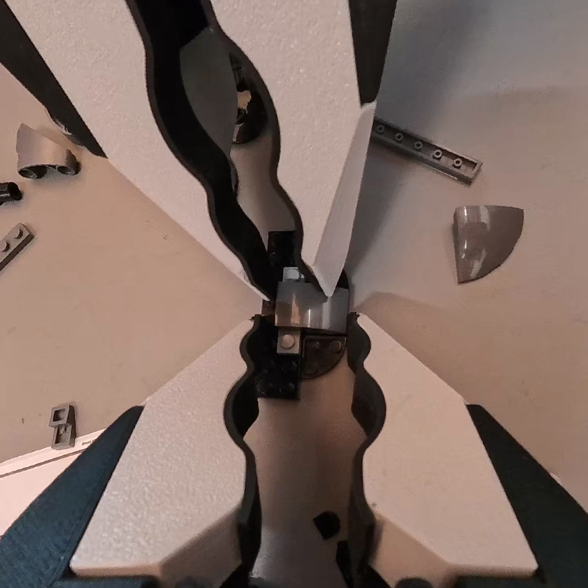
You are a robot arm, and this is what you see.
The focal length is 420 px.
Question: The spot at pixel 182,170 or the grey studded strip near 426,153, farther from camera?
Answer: The grey studded strip near 426,153.

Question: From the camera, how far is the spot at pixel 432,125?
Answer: Approx. 171 mm.

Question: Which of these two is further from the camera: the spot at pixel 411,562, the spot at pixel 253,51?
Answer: The spot at pixel 253,51.

